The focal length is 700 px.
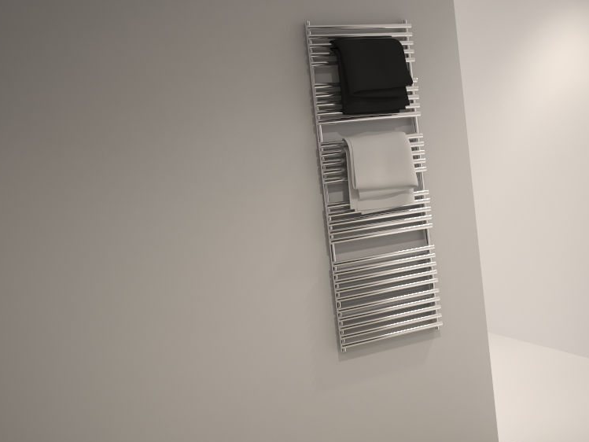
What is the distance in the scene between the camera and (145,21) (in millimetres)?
2426

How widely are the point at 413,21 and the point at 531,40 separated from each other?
1.79m

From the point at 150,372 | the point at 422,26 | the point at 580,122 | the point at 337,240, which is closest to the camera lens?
the point at 150,372

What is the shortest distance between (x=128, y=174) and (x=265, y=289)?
66 centimetres

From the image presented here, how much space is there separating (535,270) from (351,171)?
241 cm

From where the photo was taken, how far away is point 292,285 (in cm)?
268

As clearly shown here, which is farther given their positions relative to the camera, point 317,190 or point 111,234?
point 317,190

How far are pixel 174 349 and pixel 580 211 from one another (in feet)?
9.04

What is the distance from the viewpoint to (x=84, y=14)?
2.34 meters

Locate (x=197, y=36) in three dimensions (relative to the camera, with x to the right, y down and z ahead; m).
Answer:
(-0.35, -0.67, 2.50)

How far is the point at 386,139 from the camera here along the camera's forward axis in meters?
2.74

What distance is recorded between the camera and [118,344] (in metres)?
2.42

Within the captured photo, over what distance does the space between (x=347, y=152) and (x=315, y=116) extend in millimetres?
188

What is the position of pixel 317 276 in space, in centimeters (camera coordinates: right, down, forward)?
(9, 21, 272)

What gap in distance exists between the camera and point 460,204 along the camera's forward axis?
9.78 ft

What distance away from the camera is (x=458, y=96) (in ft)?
9.73

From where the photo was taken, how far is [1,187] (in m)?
2.26

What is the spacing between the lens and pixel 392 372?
113 inches

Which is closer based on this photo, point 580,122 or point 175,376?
point 175,376

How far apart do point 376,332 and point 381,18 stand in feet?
4.18

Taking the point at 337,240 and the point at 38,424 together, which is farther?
the point at 337,240

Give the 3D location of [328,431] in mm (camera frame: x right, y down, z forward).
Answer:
(132, 819, 2755)

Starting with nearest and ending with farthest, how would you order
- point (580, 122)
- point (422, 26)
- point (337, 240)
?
point (337, 240)
point (422, 26)
point (580, 122)
